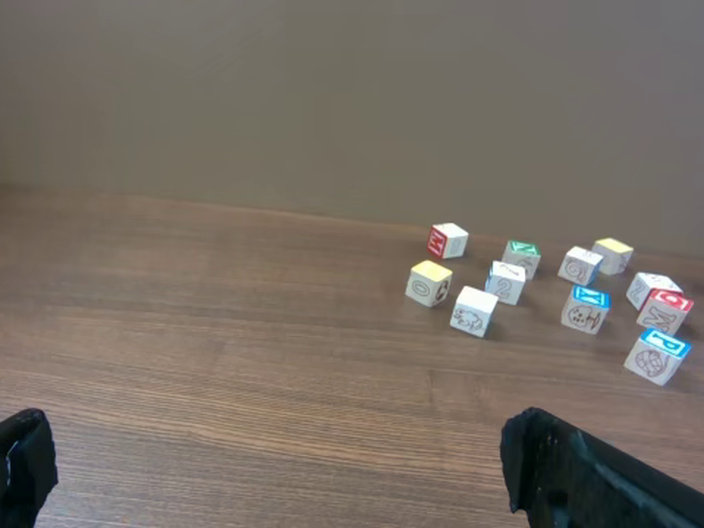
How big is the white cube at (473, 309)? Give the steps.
Actual size ≈ 3.6 cm
Opposite edges: (465, 330), (480, 292)
Size in pixels = √((480 − 465)² + (330 − 292)²) = 41 px
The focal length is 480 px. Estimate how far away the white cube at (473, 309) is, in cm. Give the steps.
Distance = focal length × actual size / size in pixels = 480 × 3.6 / 41 = 42.1 cm
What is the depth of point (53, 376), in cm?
34.0
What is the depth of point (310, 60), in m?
0.54
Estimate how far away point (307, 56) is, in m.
0.53
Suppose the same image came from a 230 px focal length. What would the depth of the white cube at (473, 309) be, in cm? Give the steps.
Distance = focal length × actual size / size in pixels = 230 × 3.6 / 41 = 20.2 cm
